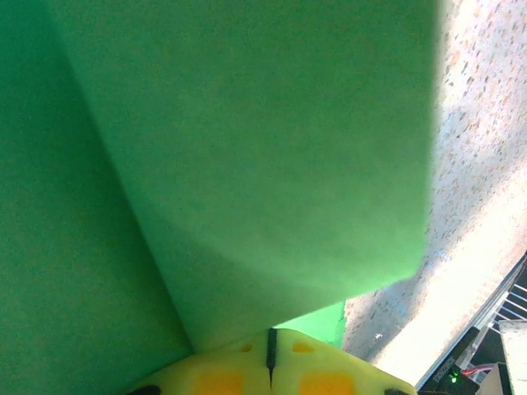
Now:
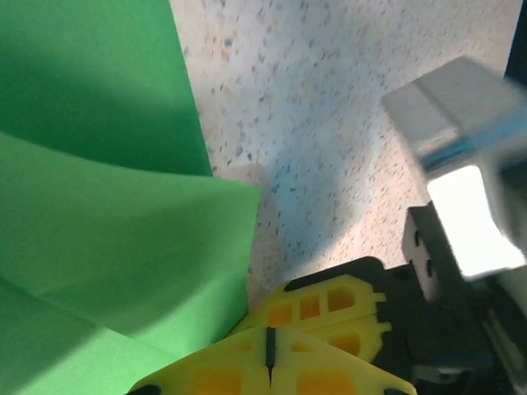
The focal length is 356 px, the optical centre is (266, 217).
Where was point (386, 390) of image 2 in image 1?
on the gripper
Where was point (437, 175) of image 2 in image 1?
moved
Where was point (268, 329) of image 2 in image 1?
on the gripper
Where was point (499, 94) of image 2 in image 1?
out of view
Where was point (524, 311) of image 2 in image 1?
out of view
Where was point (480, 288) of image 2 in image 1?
out of view
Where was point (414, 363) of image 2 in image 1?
moved
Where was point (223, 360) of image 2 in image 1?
on the gripper
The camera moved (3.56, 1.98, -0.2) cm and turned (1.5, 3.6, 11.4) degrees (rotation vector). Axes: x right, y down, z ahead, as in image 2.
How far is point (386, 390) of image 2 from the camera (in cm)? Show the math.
Match in image 1: it moves with the camera, so can't triangulate
Estimated depth ≈ 6.2 cm
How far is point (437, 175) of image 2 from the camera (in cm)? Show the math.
Match in image 1: it moved, so can't triangulate
Estimated depth ≈ 6.9 cm
